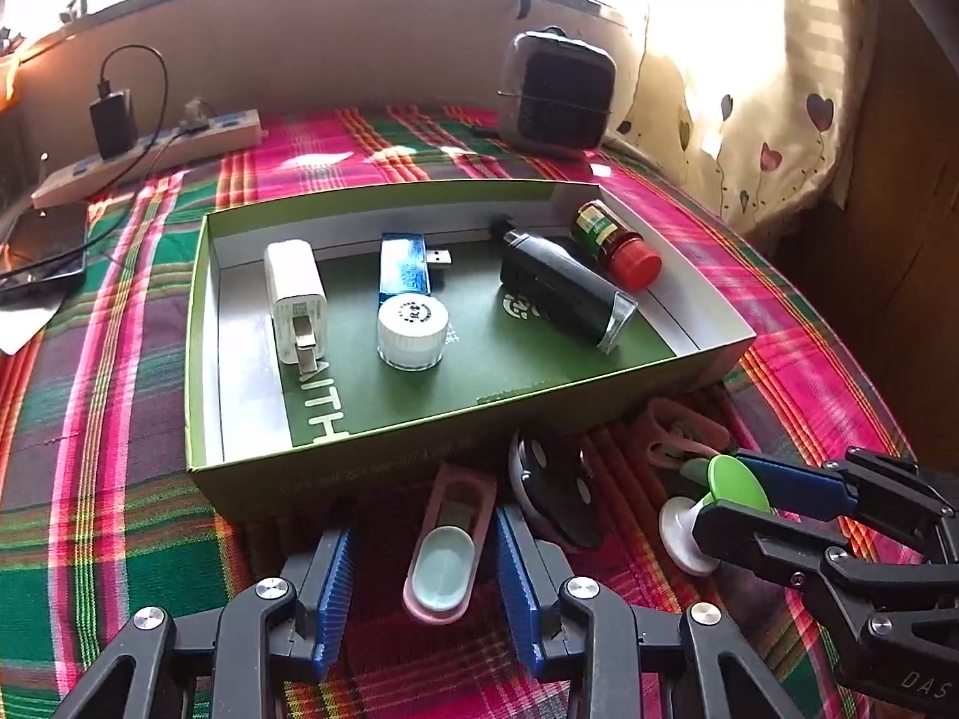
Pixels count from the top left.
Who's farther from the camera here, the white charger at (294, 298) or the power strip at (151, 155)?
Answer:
power strip
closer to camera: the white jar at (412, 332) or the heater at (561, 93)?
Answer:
white jar
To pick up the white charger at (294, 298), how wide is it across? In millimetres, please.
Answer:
20
